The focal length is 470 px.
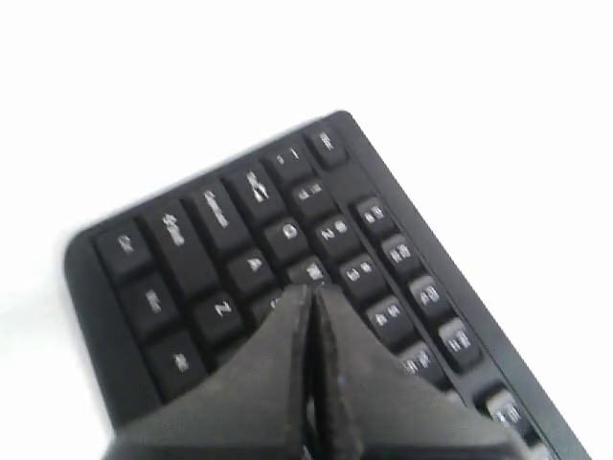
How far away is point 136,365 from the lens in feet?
0.57

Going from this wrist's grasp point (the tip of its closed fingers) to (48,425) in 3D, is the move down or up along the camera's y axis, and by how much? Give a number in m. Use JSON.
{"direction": "down", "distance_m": 0.046}

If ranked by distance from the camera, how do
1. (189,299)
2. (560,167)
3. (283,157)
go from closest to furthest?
(189,299) < (283,157) < (560,167)

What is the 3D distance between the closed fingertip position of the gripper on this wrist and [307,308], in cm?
2.3

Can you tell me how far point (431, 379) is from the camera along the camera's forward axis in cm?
17.4

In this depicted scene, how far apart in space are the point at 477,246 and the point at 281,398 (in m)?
0.18

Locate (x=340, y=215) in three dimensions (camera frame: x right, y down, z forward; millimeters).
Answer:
(14, 1, 197)

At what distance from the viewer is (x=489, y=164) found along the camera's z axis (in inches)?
9.40

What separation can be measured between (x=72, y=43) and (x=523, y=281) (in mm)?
250

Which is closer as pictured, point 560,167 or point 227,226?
point 227,226

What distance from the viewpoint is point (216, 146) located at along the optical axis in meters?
0.23

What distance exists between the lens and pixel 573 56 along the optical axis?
0.27 meters

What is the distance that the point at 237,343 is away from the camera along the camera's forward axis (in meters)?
0.18

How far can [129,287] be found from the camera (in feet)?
0.59

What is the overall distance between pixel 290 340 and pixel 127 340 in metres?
0.11

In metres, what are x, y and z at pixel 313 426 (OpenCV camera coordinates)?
(0.003, 0.075, 0.165)

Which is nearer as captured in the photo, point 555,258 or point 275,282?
point 275,282

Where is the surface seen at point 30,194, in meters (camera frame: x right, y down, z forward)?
(-0.122, -0.008, 0.211)

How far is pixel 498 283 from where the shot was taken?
0.21 meters

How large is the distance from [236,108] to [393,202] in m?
0.10

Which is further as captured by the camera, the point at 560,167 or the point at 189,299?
the point at 560,167

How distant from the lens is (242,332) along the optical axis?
0.18 meters

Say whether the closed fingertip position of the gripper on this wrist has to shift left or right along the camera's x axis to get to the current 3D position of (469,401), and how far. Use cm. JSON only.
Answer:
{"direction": "right", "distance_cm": 5.8}

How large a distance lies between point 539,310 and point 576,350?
21 mm

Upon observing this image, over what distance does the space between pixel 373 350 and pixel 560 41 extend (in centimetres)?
26.3

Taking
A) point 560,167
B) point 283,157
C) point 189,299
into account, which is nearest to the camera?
point 189,299

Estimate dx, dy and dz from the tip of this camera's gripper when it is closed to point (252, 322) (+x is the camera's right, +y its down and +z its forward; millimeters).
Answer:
(-22, 8, 59)
